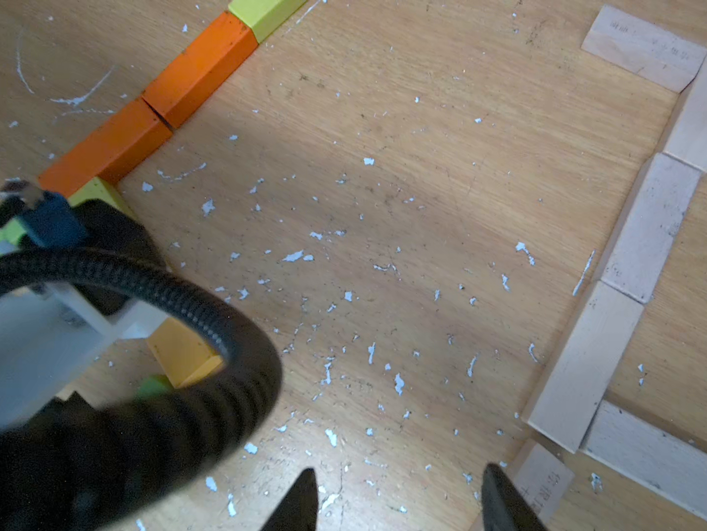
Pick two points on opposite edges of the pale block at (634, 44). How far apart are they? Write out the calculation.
True size ≈ 7.5 cm
Edges: (592, 25), (697, 72)
Size in the image = sqrt((697 - 592)^2 + (72 - 25)^2) = 115 px
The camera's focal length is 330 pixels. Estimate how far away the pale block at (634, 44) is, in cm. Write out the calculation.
Distance = focal length * true size / size in the image = 330 * 7.5 / 115 = 21.5 cm
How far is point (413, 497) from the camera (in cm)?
19.0
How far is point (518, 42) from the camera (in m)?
0.249
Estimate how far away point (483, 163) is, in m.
0.230
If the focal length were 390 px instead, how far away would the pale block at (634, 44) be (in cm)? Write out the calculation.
Distance = focal length * true size / size in the image = 390 * 7.5 / 115 = 25.4 cm
